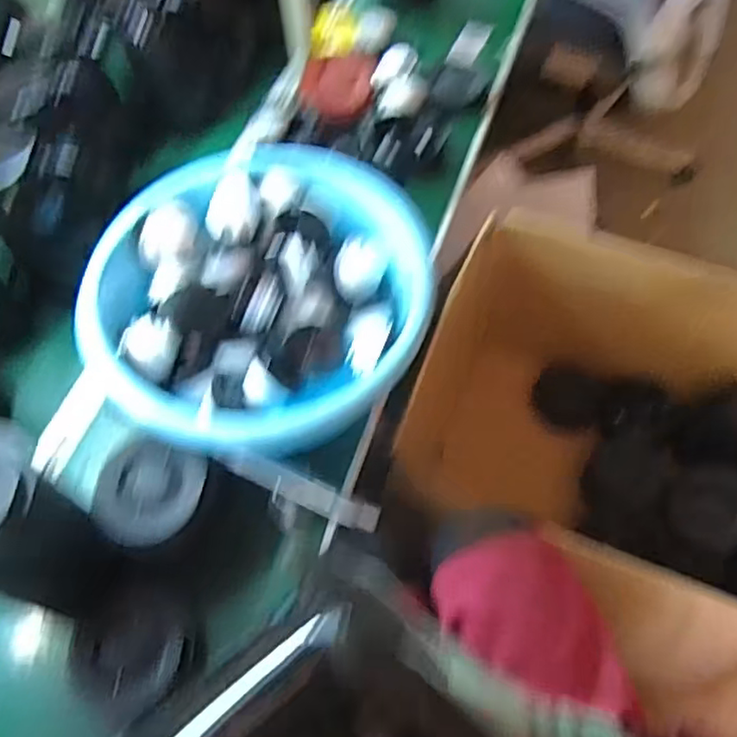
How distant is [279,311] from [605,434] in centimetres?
59.8

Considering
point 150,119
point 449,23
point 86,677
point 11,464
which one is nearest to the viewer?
point 11,464

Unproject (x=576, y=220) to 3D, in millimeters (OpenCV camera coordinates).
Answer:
(410, -291, 1225)

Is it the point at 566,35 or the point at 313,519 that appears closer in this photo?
the point at 313,519

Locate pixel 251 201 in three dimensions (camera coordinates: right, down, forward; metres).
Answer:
(-0.134, -0.191, 0.713)

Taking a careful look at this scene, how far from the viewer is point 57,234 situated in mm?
695

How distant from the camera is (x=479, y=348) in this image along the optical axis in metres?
1.07

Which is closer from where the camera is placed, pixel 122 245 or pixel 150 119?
pixel 122 245

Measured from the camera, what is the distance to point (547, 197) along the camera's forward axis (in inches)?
49.76

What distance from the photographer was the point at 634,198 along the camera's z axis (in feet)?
5.09

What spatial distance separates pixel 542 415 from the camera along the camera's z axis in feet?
3.47

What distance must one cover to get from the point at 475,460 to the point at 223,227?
575 millimetres

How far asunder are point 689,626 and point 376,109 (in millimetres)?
762

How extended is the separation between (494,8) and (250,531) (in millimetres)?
905

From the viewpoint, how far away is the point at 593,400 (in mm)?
1029

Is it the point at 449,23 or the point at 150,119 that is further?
the point at 449,23

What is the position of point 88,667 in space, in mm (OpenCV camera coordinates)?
(-254, 271, 565)

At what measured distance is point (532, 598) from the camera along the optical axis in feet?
1.77

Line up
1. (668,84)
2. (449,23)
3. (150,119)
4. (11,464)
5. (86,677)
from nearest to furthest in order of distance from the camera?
(11,464) < (86,677) < (150,119) < (449,23) < (668,84)

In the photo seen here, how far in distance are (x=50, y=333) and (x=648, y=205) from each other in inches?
54.91

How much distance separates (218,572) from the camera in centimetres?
64.4

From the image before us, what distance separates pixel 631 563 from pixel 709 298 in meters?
0.45

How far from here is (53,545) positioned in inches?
23.54
